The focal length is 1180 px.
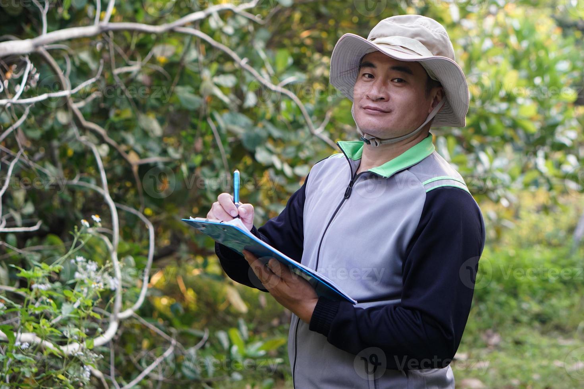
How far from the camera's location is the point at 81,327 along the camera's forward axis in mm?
3387

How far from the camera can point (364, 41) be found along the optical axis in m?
2.83

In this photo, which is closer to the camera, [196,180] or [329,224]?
[329,224]

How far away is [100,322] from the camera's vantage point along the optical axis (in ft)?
11.4

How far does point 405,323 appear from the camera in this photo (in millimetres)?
2447

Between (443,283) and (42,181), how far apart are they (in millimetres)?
3010

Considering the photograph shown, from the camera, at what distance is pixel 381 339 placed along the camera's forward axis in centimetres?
249

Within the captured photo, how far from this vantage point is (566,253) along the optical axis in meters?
11.1

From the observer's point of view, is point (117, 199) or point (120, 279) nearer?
point (120, 279)

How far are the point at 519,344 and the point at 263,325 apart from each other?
191 centimetres

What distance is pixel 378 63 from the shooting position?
9.29ft

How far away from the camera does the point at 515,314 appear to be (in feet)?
31.3

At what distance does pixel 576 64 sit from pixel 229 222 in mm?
5803

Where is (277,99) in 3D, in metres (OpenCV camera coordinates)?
(-0.07, -0.48, 5.89)

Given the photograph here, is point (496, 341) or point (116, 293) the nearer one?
point (116, 293)

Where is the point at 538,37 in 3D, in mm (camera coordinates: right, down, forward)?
(1568, -1000, 7488)

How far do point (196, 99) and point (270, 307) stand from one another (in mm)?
3990

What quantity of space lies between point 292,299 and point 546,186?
505 cm

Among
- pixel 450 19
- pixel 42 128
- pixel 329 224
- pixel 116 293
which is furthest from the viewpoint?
pixel 450 19

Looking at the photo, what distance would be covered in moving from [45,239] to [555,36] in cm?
452

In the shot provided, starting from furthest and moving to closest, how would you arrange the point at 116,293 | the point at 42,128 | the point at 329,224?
1. the point at 42,128
2. the point at 116,293
3. the point at 329,224

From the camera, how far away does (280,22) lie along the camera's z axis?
7.68m

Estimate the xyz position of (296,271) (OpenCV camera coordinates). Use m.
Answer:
(0.01, 0.17, 2.56)
